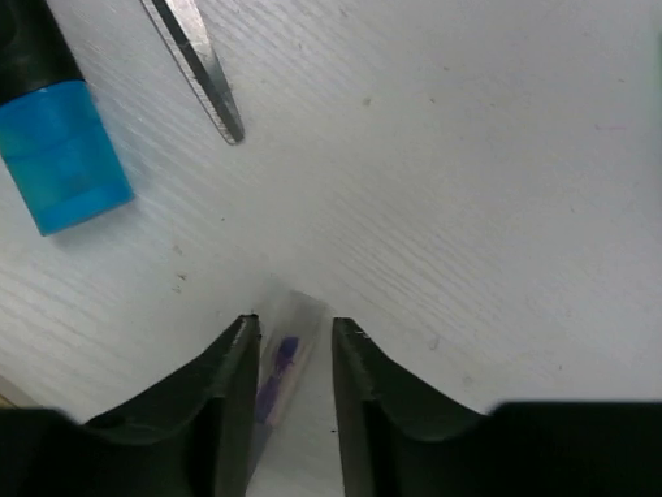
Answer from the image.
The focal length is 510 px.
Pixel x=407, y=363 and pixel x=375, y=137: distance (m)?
About 0.070 m.
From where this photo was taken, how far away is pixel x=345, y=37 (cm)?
About 14.6 cm.
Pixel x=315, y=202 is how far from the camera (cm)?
About 15.0 cm.
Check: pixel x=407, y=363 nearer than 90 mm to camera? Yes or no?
No.
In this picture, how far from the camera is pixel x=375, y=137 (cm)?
About 15.1 cm.
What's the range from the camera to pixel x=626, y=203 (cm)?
About 17.0 cm.
